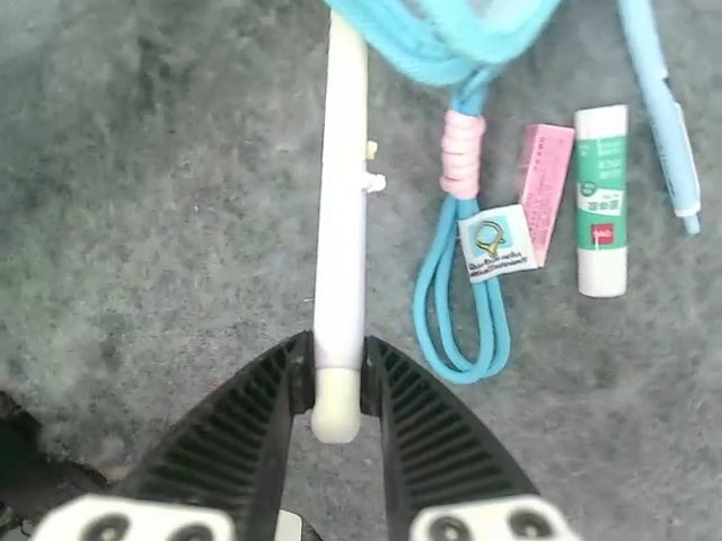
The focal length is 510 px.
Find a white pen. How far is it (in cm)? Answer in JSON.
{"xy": [341, 203], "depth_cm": 13.9}
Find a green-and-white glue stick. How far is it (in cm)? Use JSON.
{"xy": [600, 197], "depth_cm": 21.4}
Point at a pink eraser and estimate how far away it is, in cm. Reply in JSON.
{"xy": [544, 192], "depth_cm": 21.3}
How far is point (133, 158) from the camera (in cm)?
20.9
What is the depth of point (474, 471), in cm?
8.7
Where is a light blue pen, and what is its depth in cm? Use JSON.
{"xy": [657, 102], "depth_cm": 21.7}
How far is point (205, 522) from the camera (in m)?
0.072
